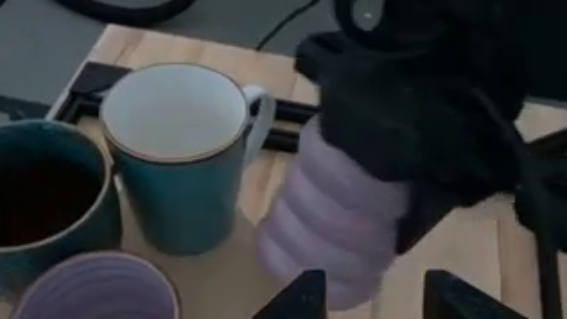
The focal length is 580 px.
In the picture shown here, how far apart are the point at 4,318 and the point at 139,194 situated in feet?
0.46

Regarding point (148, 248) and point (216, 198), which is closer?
point (216, 198)

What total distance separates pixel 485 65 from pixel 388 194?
0.293 feet

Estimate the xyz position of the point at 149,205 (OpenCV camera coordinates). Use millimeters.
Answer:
(-89, 32, 402)

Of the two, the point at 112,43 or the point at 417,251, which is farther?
the point at 112,43

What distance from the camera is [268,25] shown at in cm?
235.6

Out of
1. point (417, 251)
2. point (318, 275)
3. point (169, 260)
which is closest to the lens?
point (318, 275)

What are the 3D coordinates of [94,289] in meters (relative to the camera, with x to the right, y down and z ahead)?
(-0.109, 0.076, 0.342)

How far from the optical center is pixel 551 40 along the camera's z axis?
0.17 m

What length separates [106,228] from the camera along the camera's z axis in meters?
0.36

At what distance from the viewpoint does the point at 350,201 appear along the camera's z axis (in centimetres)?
29.2

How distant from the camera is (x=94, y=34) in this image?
7.366ft

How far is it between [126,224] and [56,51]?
6.143ft

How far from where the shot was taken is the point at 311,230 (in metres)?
0.31

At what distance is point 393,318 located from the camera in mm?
584

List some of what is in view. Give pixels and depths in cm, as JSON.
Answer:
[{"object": "ribbed lilac mug", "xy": [338, 224], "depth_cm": 30.2}]

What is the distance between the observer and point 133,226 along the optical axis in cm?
46.8

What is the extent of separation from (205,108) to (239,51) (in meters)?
0.48
